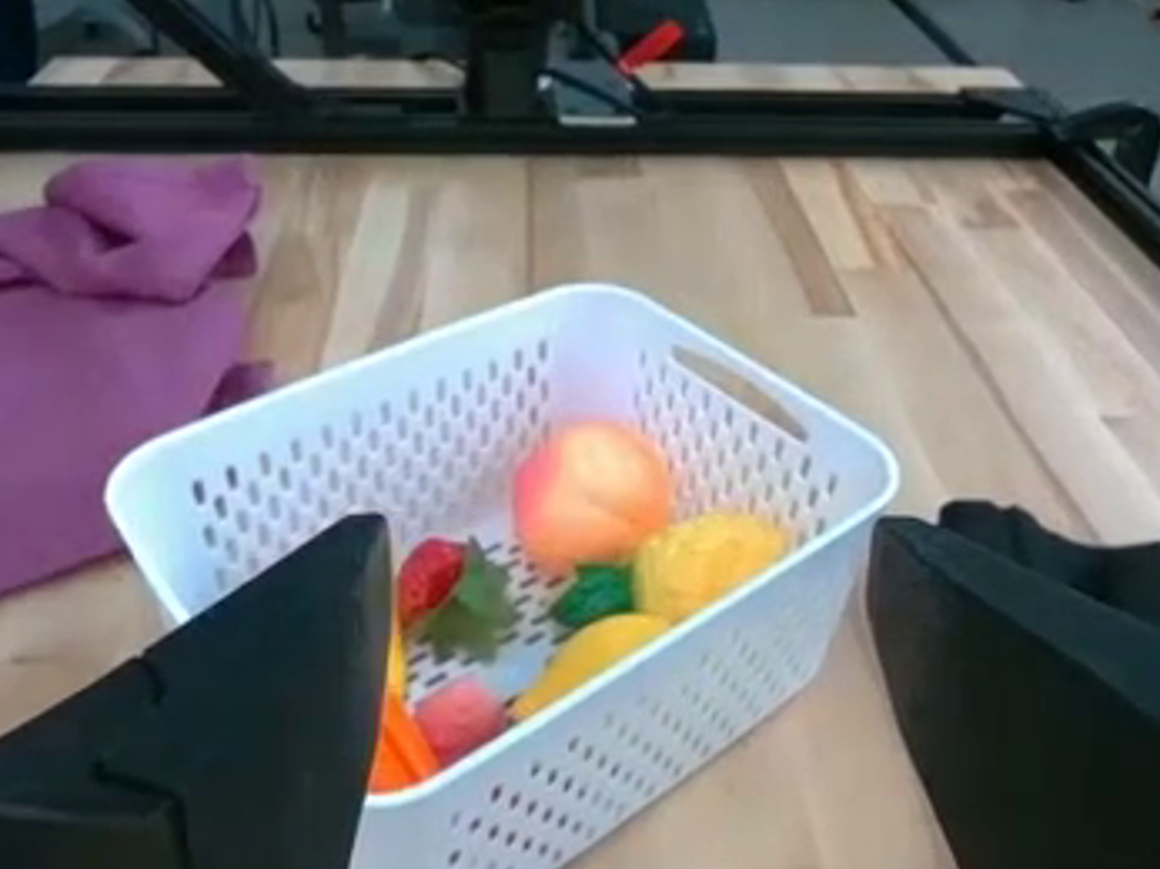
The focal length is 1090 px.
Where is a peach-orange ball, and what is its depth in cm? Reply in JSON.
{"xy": [590, 489], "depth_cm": 36.7}
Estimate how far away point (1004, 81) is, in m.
0.849
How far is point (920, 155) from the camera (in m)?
0.721
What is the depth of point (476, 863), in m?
0.265
